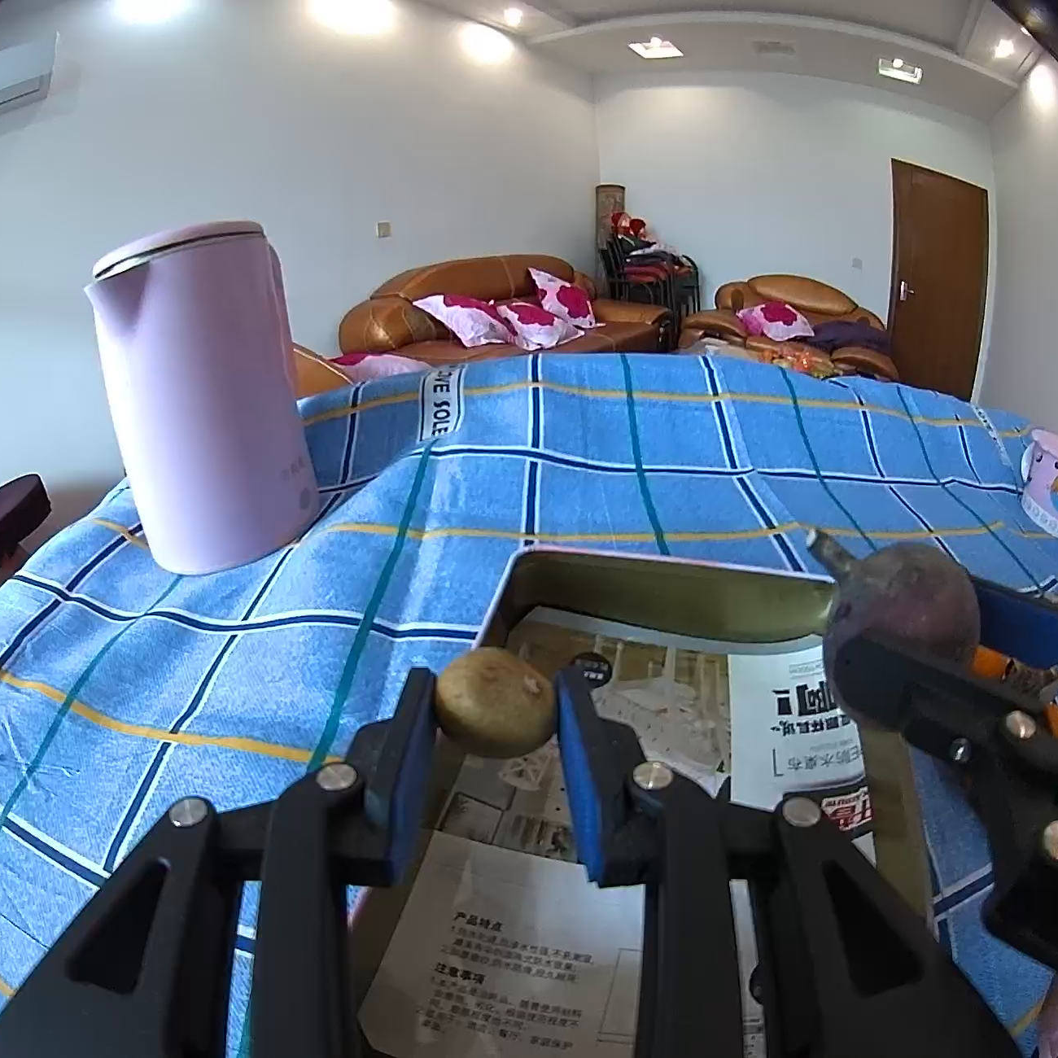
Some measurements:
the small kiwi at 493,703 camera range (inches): 4
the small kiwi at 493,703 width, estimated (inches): 1
